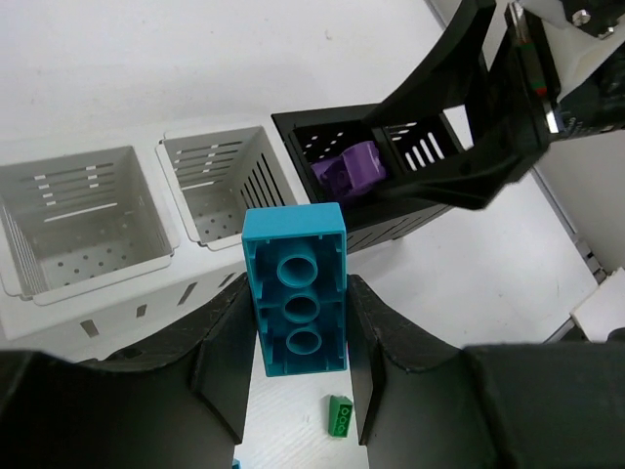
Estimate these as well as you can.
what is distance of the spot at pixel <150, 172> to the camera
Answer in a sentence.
The spot at pixel <150, 172> appears at a camera distance of 233mm.
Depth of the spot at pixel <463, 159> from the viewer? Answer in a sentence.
Looking through the camera, the spot at pixel <463, 159> is about 224mm away.
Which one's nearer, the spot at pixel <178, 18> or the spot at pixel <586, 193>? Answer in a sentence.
Out of the spot at pixel <178, 18> and the spot at pixel <586, 193>, closest to the camera is the spot at pixel <178, 18>.
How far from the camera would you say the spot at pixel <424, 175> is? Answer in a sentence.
The spot at pixel <424, 175> is at a depth of 246mm.
